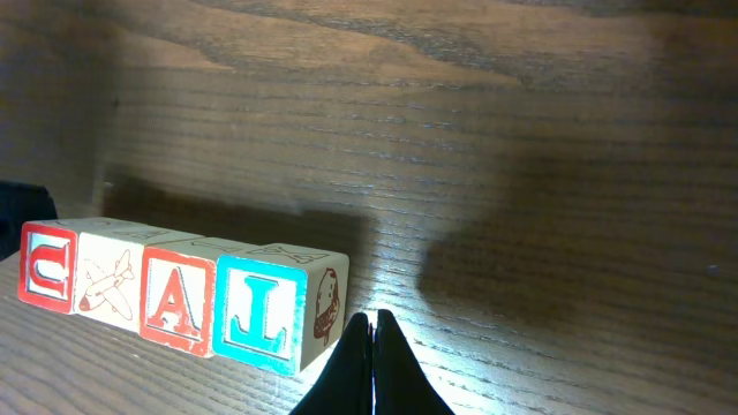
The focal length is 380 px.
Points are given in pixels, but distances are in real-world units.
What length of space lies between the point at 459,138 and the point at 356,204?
39 millimetres

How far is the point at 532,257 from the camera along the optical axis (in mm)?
108

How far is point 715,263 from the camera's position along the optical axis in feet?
0.31

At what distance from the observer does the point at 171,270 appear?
0.11 meters

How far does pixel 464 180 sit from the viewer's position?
0.374ft

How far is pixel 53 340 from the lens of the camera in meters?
0.18

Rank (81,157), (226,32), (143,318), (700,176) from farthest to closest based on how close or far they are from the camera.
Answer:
(81,157) > (226,32) > (143,318) > (700,176)

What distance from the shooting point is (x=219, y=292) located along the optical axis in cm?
10.8

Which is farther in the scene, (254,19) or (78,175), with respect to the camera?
(78,175)

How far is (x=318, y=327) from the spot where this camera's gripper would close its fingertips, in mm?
19

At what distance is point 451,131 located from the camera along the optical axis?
115 mm

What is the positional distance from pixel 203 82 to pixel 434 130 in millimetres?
93

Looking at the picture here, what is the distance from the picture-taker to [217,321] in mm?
108

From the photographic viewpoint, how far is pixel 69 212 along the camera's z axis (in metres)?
0.17

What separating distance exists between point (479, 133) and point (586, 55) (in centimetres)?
3.5

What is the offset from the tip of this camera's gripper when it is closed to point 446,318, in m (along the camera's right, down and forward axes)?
(0.026, 0.000, 0.022)

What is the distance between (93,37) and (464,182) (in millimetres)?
174

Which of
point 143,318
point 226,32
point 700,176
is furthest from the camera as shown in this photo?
point 226,32

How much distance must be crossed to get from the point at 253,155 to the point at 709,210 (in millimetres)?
138

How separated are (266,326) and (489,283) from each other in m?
0.07

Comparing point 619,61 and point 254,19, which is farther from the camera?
point 254,19

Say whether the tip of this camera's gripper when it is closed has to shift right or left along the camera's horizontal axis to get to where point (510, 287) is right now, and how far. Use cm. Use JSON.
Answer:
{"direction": "right", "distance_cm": 4.3}

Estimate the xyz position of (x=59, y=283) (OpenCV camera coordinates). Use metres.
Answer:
(-0.109, 0.027, 0.131)

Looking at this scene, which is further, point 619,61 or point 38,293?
point 38,293

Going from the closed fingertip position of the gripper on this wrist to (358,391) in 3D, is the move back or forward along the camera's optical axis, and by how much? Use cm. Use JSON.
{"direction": "back", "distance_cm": 3.5}

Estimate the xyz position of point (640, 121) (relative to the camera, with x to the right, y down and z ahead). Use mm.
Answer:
(73, -22, 99)

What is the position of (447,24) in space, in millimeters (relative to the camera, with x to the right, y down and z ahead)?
(25, -56, 115)
